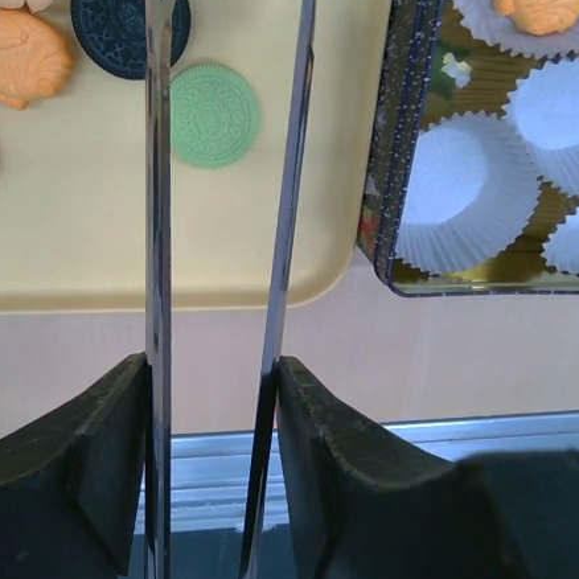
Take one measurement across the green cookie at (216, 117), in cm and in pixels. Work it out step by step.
Physical size ≈ 4.3 cm
Opposite edges: (216, 62), (216, 167)
Size in the image = 167 - 62 = 105 px
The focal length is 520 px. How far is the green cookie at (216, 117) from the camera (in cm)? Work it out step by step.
Depth = focal length · physical size / size in the image = 520 · 4.3 / 105 = 21.3 cm
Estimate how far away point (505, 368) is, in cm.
32.3
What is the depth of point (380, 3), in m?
0.21
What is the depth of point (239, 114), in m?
0.23
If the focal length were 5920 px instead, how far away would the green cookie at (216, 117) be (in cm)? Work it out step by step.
Depth = focal length · physical size / size in the image = 5920 · 4.3 / 105 = 242.4 cm
